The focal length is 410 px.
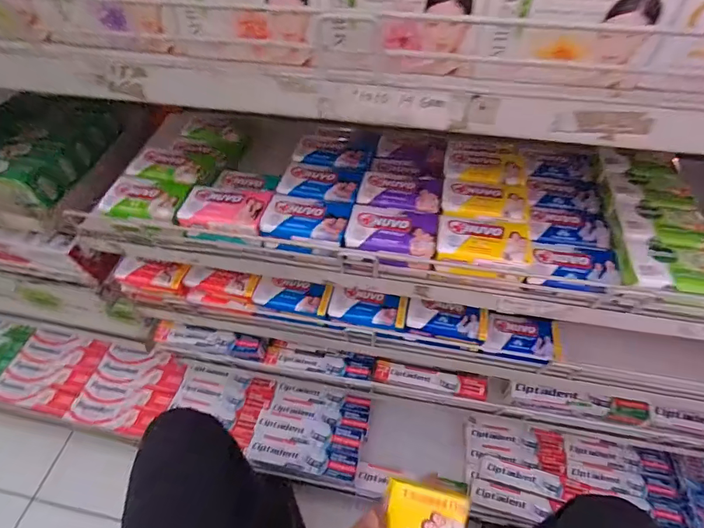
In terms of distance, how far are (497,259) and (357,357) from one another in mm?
331

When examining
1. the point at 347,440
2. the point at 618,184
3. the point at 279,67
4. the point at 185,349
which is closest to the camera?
the point at 279,67

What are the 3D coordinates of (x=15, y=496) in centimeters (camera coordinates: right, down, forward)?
(-84.1, 58.0, 102.9)

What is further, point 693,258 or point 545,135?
point 693,258

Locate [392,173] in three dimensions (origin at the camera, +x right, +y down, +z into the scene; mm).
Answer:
(43, -97, 444)

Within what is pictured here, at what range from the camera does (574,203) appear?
1.425 ft

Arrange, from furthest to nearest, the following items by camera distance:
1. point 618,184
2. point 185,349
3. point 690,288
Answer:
point 185,349, point 618,184, point 690,288

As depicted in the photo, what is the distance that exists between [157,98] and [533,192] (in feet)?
1.197

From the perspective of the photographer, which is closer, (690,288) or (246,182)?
(690,288)

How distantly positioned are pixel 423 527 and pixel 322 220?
259 millimetres

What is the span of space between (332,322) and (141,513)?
28.9 cm

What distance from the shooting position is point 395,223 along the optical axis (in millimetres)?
391

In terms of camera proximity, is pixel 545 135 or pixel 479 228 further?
pixel 479 228

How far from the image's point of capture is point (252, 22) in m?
0.251

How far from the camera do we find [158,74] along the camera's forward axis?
0.940 feet

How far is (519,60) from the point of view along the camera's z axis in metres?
0.242

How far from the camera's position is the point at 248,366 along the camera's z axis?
65.0cm

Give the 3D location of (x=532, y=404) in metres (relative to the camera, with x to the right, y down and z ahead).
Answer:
(0.264, 0.205, 0.605)

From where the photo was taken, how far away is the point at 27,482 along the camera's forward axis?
1.043 metres

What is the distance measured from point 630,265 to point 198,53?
1.265ft

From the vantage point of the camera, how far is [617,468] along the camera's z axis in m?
0.783

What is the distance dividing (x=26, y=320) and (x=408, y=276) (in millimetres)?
971

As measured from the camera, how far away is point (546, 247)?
40.5 cm
